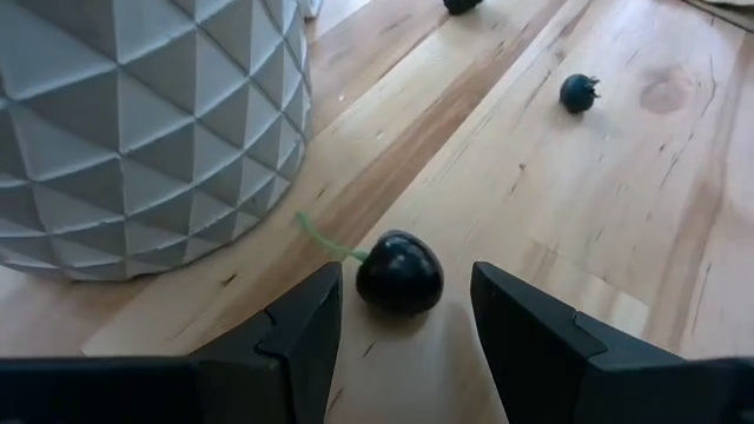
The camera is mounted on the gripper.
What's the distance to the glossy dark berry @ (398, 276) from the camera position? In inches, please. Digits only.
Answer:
4.1
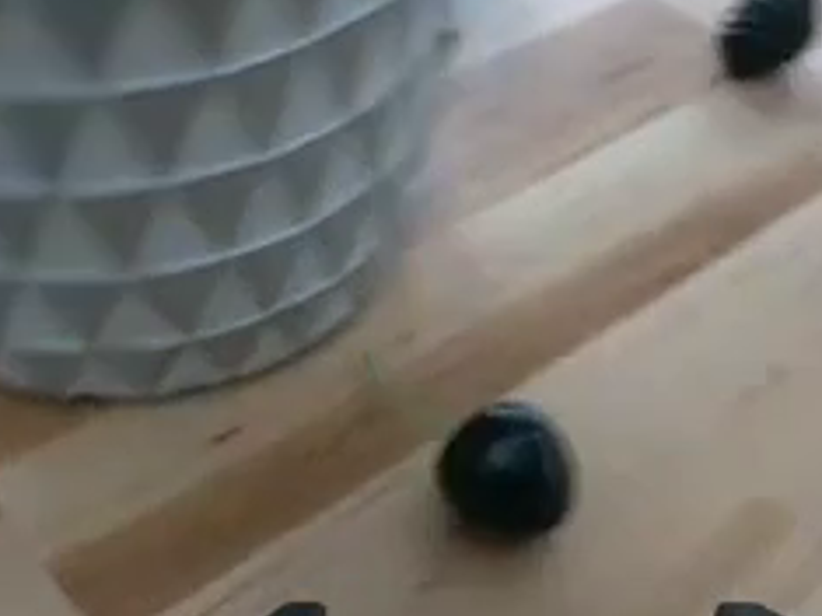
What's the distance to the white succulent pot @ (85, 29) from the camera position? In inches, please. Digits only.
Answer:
6.1
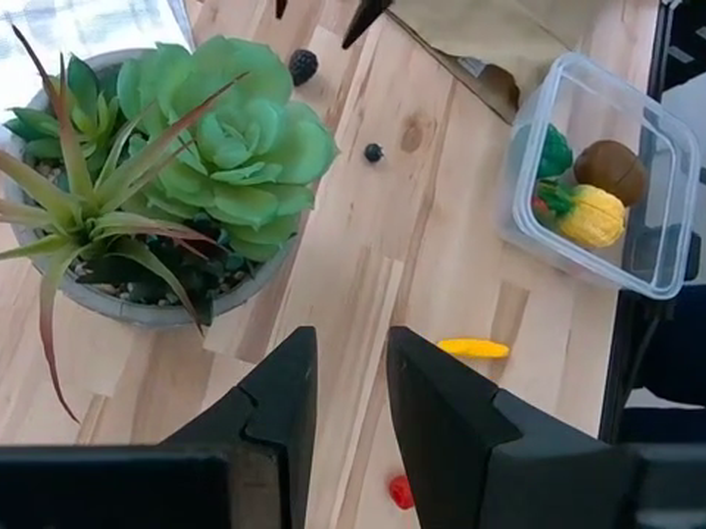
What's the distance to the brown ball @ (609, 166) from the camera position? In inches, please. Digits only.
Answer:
16.6
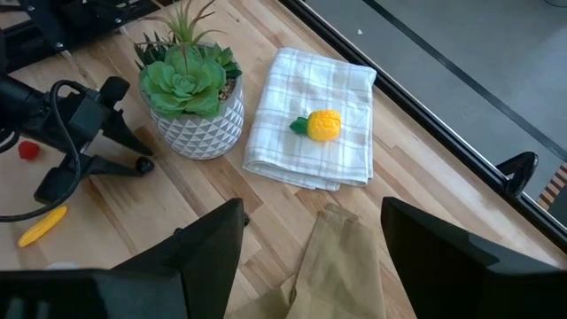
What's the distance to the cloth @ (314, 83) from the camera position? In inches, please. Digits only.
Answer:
20.5
